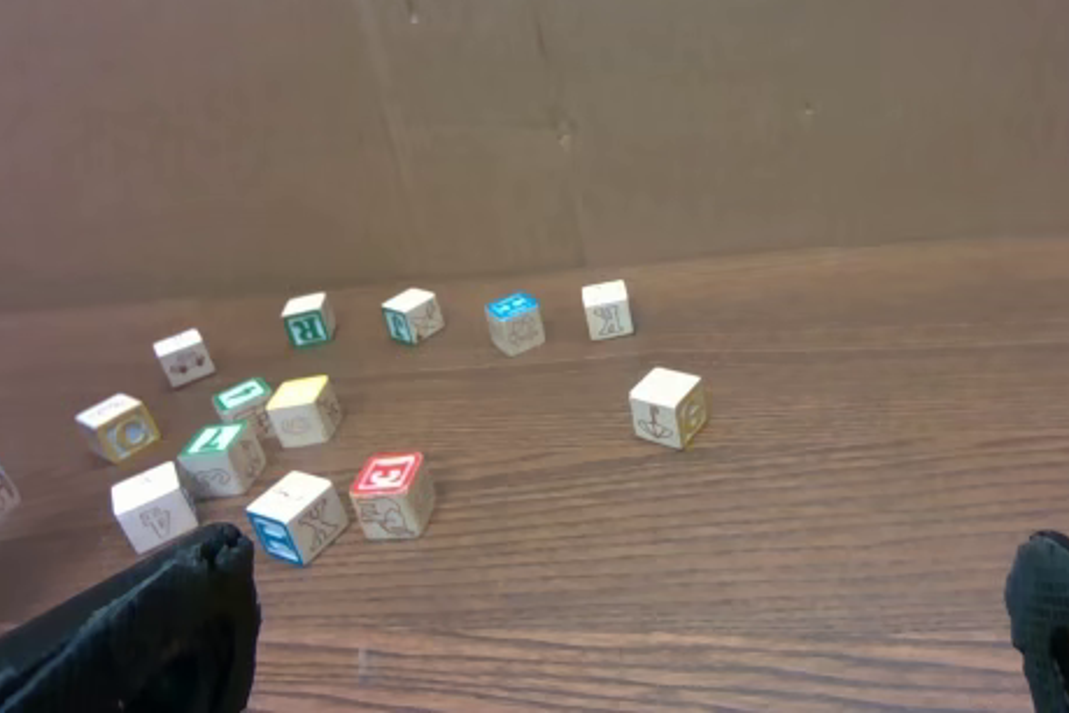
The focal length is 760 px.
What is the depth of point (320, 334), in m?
0.59
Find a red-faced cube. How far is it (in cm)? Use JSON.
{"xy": [394, 488], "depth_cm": 36.6}
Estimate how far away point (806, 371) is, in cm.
45.6
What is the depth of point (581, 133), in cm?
60.3
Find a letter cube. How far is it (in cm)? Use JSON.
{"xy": [296, 513], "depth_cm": 36.0}
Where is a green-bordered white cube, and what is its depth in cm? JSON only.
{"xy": [220, 457], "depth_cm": 41.7}
